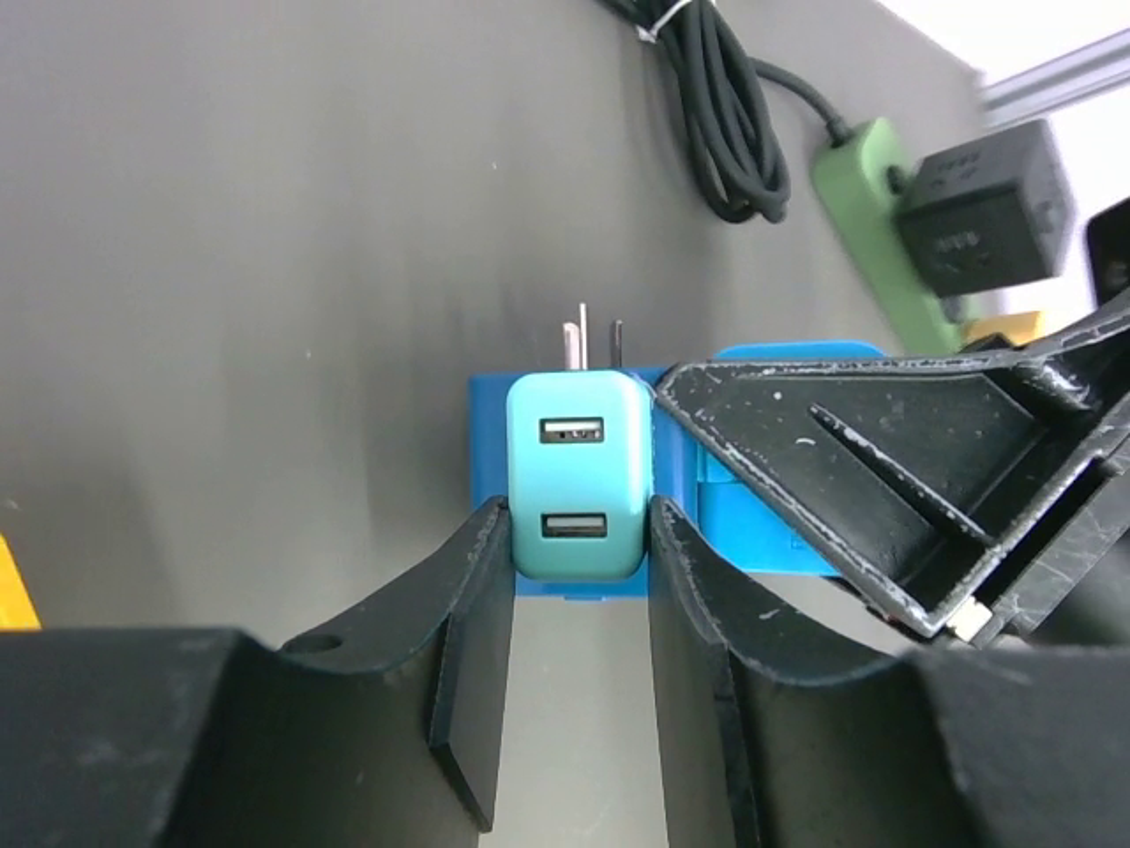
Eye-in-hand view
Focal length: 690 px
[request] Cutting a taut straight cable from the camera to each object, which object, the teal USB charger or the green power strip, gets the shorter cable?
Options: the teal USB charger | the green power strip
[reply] the teal USB charger
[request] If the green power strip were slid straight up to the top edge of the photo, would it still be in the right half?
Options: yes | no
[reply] yes
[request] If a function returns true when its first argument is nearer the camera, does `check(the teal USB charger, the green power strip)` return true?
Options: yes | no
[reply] yes
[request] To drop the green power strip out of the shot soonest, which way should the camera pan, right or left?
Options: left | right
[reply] left
